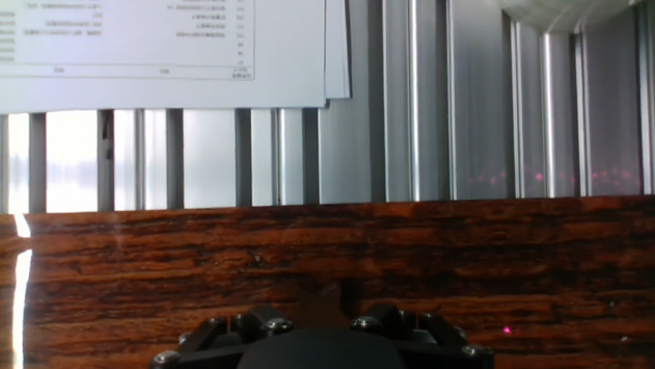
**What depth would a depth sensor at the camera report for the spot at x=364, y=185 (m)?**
0.277 meters

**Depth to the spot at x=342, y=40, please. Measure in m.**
0.278 meters

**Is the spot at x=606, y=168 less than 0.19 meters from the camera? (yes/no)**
no

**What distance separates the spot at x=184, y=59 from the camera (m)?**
0.276 meters

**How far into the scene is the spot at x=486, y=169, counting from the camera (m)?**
0.278 meters

